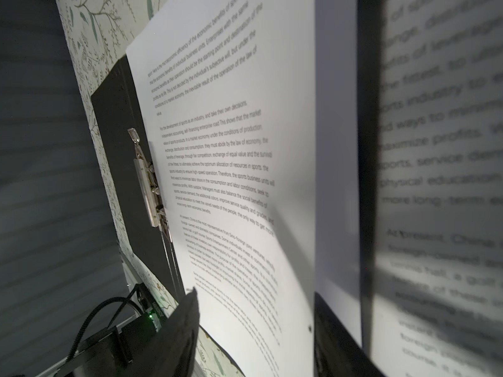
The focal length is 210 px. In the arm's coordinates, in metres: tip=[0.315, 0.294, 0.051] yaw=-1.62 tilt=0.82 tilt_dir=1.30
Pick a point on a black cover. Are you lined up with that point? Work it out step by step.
Black cover: at (115, 105)
Going straight down, the gripper lands at: (293, 269)
Error right in the image ≈ -0.297 m
Error up in the image ≈ 0.085 m
Image right, in the arm's axes = (cos(yaw), sin(yaw)) = (cos(-1.62), sin(-1.62)) = (-0.049, -0.999)
Image up, in the arm's axes = (-sin(yaw), cos(yaw)) = (0.999, -0.049)
Move = error right * image right + error up * image up = -0.297 * (-0.049, -0.999) + 0.085 * (0.999, -0.049) = (0.099, 0.293) m
Goal = tip + move = (0.315, 0.294) + (0.099, 0.293) = (0.414, 0.587) m
Distance to move = sqrt(0.099^2 + 0.293^2) = 0.309 m
Lined up (within 0.02 m)? 0.309 >= 0.02, so no
